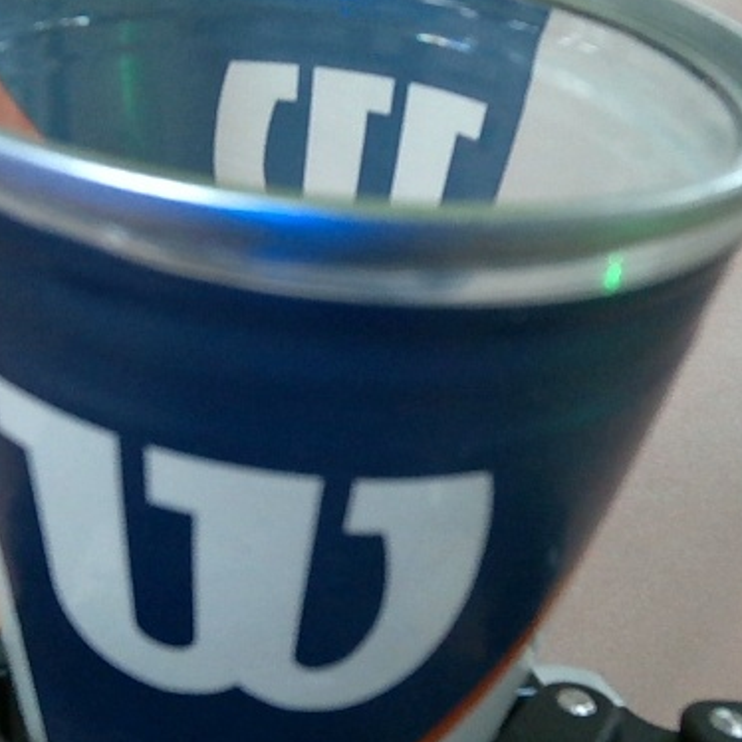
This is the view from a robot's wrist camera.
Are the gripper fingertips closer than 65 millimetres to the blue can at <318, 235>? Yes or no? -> no
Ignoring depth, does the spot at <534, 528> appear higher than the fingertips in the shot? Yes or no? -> yes
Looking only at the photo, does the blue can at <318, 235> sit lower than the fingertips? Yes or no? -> no
